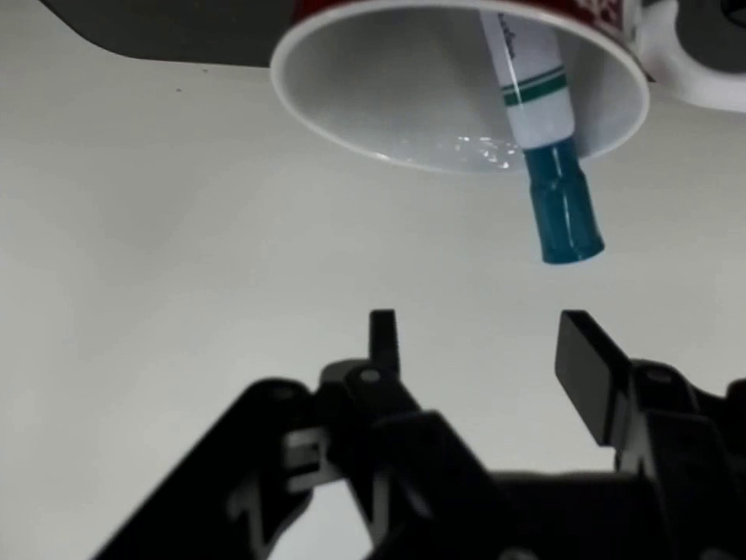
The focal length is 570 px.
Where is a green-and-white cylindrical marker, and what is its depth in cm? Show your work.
Pixel: (521, 37)
Edges: (516, 140), (573, 125)
Span in pixels = √((573 − 516)² + (140 − 125)²) = 59 px
Real span ≈ 1.5 cm
Distance from the camera = focal length × real span ÷ span in pixels = 570 × 1.5 ÷ 59 = 14.5 cm
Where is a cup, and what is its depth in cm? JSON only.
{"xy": [383, 75], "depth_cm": 15.8}
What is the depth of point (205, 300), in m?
0.449
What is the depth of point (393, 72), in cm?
16.0
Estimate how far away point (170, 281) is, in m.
0.454
